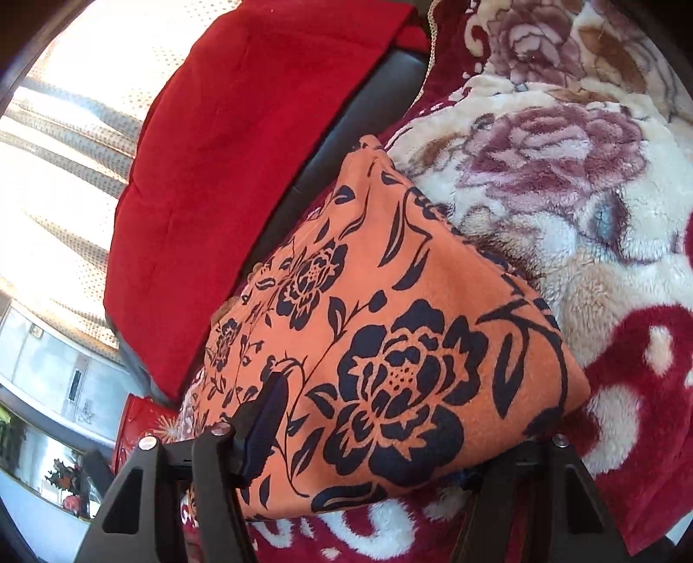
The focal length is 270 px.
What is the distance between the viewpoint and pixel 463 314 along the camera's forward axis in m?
0.083

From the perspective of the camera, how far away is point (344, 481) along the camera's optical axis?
0.270 ft

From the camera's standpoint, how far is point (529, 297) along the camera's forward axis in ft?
0.227

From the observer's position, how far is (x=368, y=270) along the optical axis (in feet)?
0.438

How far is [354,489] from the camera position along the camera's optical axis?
79 millimetres

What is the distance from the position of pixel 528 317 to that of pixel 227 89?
0.512 meters

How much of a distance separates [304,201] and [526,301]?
16.02 inches

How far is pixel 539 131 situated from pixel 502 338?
0.175 m

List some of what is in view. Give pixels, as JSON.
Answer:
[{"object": "plush floral blanket", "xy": [584, 182]}]

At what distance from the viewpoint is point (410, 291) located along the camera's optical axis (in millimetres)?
106

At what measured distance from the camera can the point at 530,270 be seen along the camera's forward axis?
10.8 centimetres

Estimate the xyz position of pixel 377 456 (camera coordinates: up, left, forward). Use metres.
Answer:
(-0.051, -0.009, 0.079)

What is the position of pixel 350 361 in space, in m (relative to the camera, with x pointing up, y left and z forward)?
(-0.025, 0.000, 0.114)

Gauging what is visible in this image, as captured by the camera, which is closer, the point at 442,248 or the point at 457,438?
the point at 457,438

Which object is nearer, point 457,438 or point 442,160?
point 457,438

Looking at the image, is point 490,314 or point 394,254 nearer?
point 490,314

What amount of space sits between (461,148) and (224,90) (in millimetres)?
407

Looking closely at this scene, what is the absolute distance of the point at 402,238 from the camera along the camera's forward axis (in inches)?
4.82
